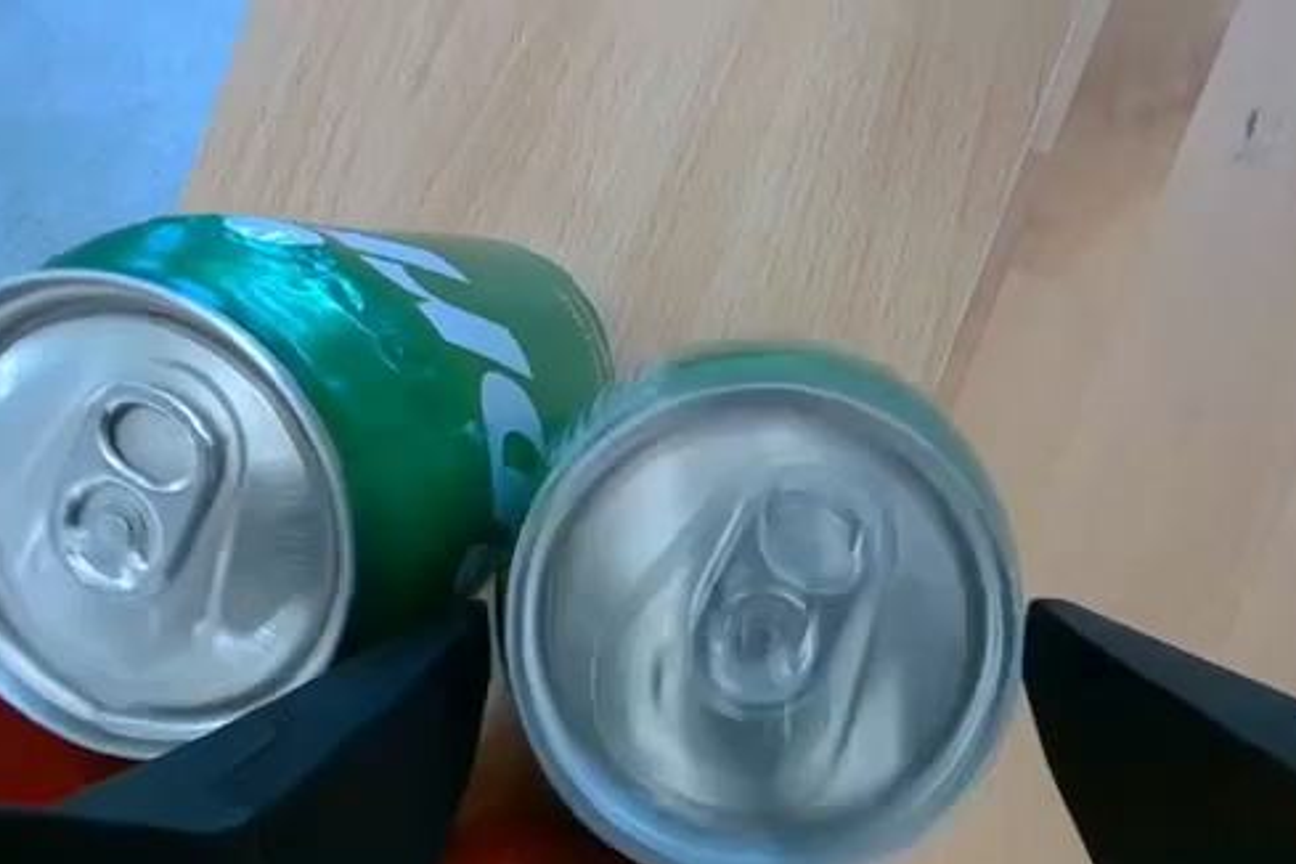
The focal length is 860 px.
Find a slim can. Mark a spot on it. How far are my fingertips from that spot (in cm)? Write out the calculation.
Where the fingertips would meet: pixel (744, 635), depth: about 11.0 cm
Slim can: pixel (767, 600), depth: about 9.0 cm
Forward = object depth - fingertip depth = 9.0 - 11.0 = -2.0 cm
Right of the fingertips: about 0.1 cm
Down from the fingertips: about -0.7 cm
Total distance = sqrt(forward^2 + right^2 + down^2) = sqrt((-2.0)^2 + 0.1^2 + (-0.7)^2) = 2.1 cm
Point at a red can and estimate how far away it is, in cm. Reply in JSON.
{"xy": [6, 764], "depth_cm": 10.6}
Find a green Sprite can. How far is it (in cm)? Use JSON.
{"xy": [229, 420], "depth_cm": 9.2}
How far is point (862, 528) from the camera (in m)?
0.089
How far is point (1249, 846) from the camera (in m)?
0.068
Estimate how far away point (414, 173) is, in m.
0.220
